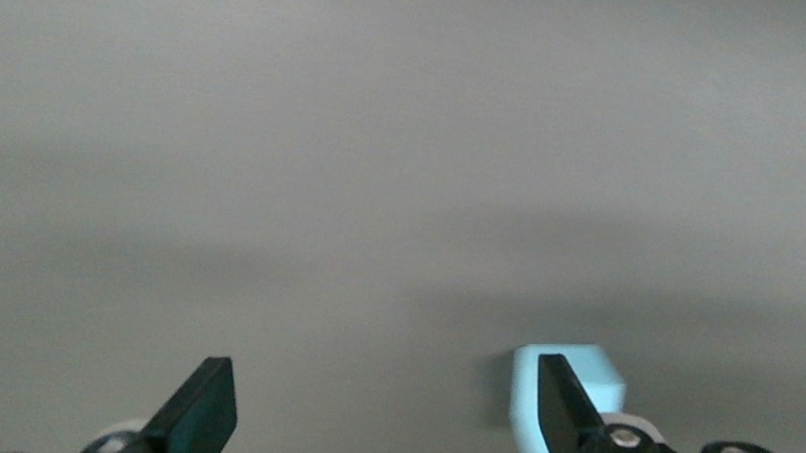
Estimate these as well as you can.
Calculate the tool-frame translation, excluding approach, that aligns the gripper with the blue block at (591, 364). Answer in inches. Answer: Right by 5.6 inches; down by 3.6 inches
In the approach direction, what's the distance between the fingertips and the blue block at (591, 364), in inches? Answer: Around 9.0 inches
